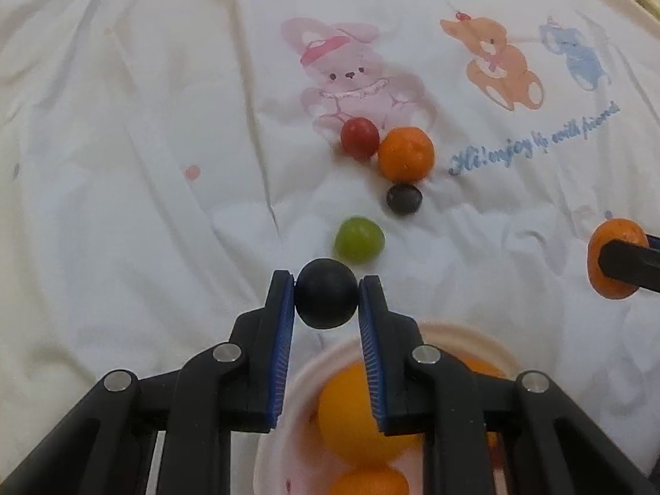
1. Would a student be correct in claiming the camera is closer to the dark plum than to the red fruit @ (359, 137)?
yes
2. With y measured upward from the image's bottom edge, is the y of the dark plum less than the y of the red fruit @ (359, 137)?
yes
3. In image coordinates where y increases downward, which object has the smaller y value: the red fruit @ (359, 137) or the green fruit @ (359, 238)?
the red fruit
